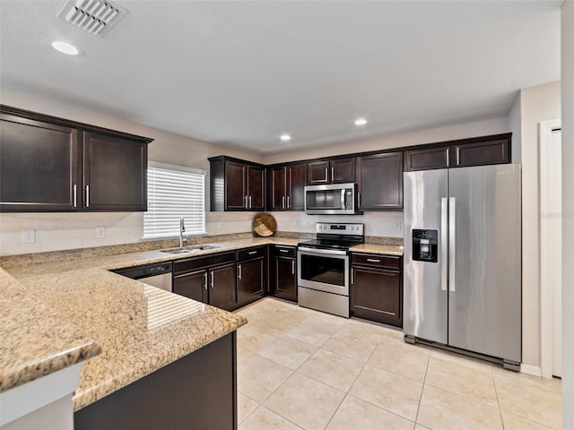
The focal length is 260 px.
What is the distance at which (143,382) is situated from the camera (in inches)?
35.0

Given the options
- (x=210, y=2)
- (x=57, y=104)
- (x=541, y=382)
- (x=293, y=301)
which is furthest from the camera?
(x=293, y=301)

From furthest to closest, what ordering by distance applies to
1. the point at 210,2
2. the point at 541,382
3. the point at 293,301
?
1. the point at 293,301
2. the point at 541,382
3. the point at 210,2

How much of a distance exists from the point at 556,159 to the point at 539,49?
3.03 ft

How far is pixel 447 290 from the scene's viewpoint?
2.62 m

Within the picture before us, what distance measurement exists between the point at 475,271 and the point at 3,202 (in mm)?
4048

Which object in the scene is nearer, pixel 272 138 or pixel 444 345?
pixel 444 345

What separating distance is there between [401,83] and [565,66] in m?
1.05

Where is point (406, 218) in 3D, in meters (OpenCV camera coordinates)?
(1.30, 0.03, 2.85)

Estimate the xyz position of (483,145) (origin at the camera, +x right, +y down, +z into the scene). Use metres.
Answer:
(2.21, -0.78, 2.96)

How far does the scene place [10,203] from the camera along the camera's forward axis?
2055mm

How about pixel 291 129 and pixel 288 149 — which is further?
pixel 288 149

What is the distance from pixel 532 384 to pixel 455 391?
2.26ft

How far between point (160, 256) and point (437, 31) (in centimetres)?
302

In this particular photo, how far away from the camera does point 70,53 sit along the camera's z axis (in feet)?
5.90

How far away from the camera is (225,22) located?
1541mm

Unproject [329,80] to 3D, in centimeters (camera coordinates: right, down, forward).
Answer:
(36, -113, 221)

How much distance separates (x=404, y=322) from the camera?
2.87m

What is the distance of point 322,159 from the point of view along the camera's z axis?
4.11 metres

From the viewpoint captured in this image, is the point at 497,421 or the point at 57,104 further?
the point at 57,104

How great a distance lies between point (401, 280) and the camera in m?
3.11

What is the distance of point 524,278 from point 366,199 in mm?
1873

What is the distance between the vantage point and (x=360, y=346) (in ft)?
9.07
